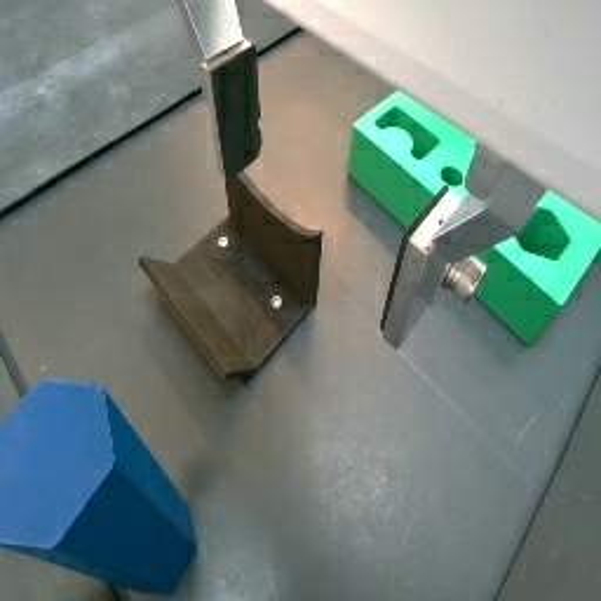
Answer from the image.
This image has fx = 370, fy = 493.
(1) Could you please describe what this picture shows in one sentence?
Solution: A robot gripper is positioned above a dark grey surface that holds a dark curved bracket-like cradle, a green block with shaped cutouts, and a blue prism-shaped block.
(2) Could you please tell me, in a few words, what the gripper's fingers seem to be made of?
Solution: Mostly metal, with dark pads.
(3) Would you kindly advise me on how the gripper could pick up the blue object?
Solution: Please grip it gently but firmly across two opposite flat sides so that it doesn't slip or twist.
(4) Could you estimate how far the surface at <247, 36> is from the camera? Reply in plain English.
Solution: 51.9 cm.
